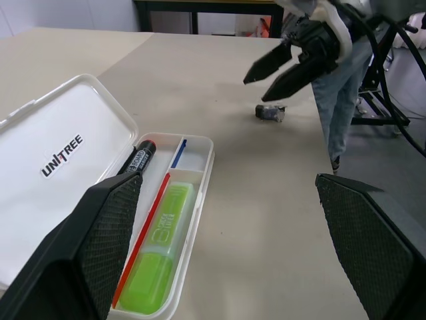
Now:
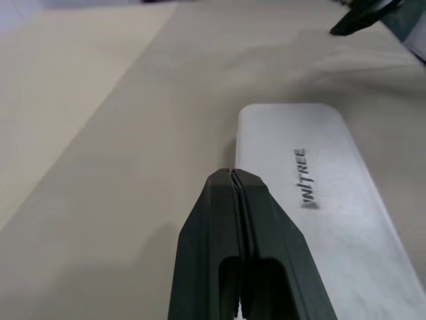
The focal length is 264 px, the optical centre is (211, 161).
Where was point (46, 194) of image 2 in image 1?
out of view
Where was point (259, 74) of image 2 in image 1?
[186, 98]
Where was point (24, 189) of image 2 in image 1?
out of view
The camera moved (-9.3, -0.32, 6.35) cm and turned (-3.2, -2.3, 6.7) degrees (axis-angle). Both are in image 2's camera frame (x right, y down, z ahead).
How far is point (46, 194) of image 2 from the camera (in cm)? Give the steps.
Match in image 1: out of view, so can't triangulate
Depth ≈ 21.5 cm
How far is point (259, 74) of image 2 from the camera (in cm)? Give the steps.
Match in image 1: (186, 98)
Lens distortion: small
With the camera's turn undone = (186, 98) rotated by (3.2, 2.3, -6.7) degrees = (188, 85)
Disparity in x = 188 − 259 = -71 px
Pixels from centre = 188 − 211 = -23 px
Depth = (focal length × move right − pixels from centre × move ahead) ÷ disparity = (264 × (-9.3) − (-23) × 6.35) ÷ (-71) = (-2455.2 − (-146.05)) ÷ (-71) = -2309.15 ÷ (-71) = 32.5 cm
